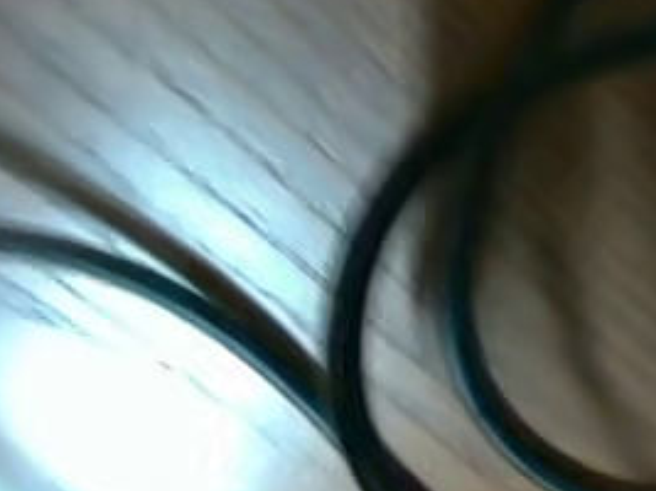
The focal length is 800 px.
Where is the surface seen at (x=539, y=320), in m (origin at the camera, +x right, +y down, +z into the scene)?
(0.033, 0.012, 0.122)

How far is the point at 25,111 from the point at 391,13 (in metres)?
0.051

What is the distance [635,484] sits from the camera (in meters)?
0.131

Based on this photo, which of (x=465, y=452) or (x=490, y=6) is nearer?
(x=490, y=6)

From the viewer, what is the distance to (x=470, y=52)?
109 mm

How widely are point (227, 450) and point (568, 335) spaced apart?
2.34 inches

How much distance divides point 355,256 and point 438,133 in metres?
0.022

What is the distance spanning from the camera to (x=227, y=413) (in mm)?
134

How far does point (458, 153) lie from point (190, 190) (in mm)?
38

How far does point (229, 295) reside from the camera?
12.7cm

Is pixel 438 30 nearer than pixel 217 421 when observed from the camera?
Yes

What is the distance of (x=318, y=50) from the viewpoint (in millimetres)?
112

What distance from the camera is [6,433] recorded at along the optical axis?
0.459ft

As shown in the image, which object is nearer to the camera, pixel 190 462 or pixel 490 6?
pixel 490 6

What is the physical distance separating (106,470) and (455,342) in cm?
6.2

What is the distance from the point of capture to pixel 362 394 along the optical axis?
0.428 ft

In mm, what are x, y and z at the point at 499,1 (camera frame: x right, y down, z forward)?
(23, -33, 106)

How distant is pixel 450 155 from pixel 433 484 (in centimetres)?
5.8

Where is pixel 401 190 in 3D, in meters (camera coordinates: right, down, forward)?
(0.011, -0.008, 0.117)

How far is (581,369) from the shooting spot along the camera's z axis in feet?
0.408

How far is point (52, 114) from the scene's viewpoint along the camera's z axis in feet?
0.394
